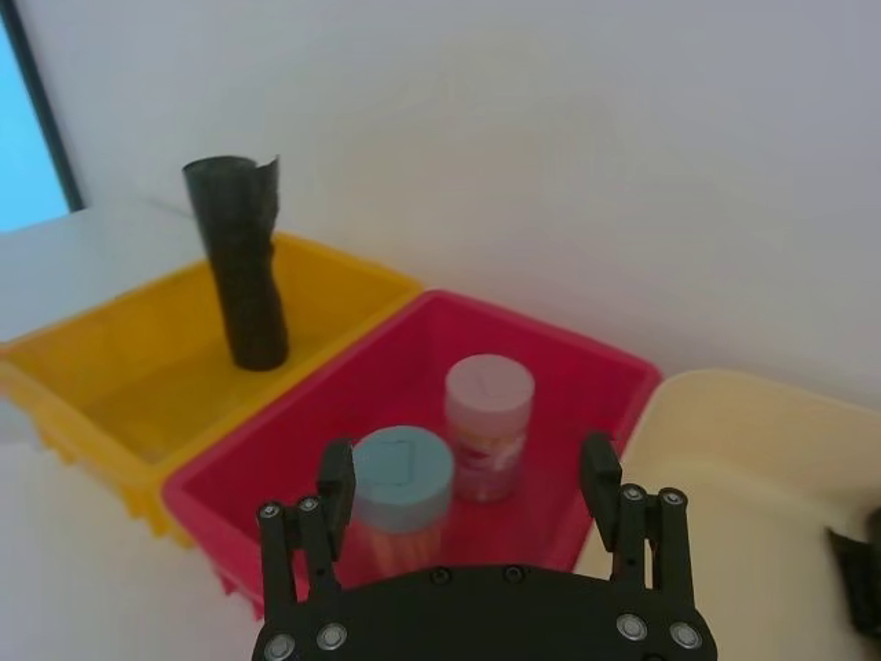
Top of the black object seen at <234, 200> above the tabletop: 6.4 inches
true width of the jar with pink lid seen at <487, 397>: 1.7 inches
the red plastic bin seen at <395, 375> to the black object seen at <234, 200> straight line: 6.4 inches
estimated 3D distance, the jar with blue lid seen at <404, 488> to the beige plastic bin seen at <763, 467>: 10.1 inches
